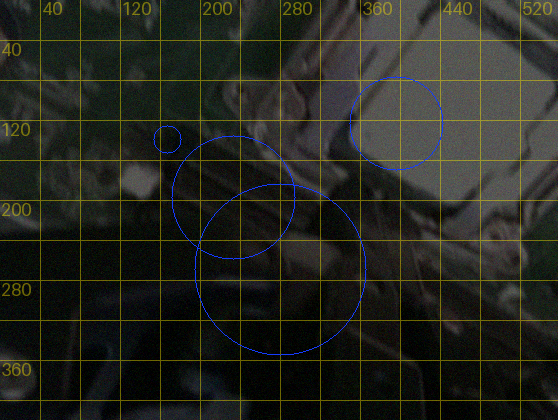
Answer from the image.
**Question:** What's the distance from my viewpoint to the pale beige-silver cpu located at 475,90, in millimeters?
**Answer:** 191

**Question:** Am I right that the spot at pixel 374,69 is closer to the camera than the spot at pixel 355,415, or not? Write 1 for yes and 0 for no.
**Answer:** 0

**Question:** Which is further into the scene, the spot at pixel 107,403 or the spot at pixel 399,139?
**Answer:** spot at pixel 399,139

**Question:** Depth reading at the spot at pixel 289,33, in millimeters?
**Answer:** 196

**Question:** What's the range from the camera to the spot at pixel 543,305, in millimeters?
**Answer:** 230

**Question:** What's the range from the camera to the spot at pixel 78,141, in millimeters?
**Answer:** 215

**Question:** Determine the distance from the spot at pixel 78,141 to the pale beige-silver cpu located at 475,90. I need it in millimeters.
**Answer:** 109

